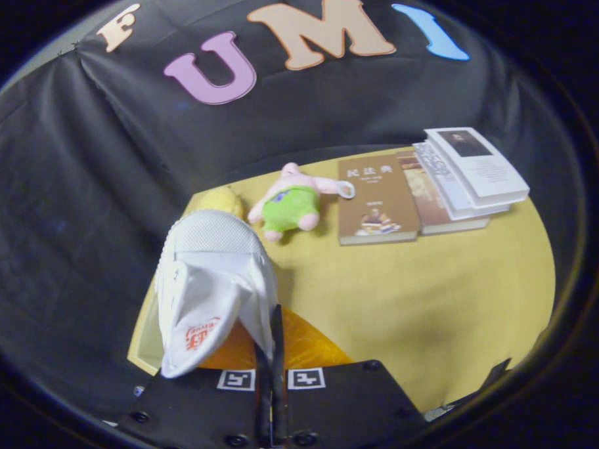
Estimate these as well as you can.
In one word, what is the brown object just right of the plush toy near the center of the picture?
Book
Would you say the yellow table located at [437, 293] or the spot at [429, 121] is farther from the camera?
spot at [429, 121]
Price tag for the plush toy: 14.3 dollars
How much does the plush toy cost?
The plush toy costs 14.3 dollars.
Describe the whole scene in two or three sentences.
A wide-angle view shows a yellow tabletop with books on the right, a pink and green plush toy near the middle, and a white mesh fabric item with red printing at the front left. Behind it hangs a dark cloth with large colorful letters attached. Black gripper parts with two square markers are visible at the bottom.
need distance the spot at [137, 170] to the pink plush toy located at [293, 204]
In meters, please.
0.768
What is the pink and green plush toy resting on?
The yellow tabletop
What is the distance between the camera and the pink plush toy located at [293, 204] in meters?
0.433
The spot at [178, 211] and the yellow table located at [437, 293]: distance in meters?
1.028
